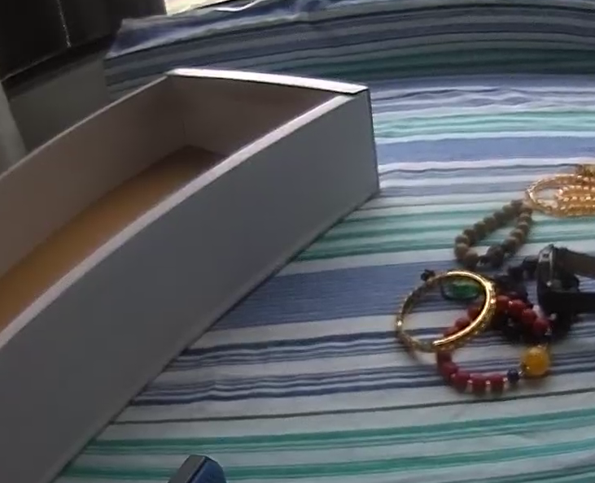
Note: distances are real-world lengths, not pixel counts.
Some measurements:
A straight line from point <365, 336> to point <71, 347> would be 184 millimetres long.
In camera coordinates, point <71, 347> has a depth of 273 millimetres.
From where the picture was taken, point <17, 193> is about 486 millimetres away.
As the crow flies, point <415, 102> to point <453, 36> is 143 millimetres.
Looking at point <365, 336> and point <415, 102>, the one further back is point <415, 102>.
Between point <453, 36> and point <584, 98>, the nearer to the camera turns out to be point <584, 98>.
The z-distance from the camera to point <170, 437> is 283 millimetres.
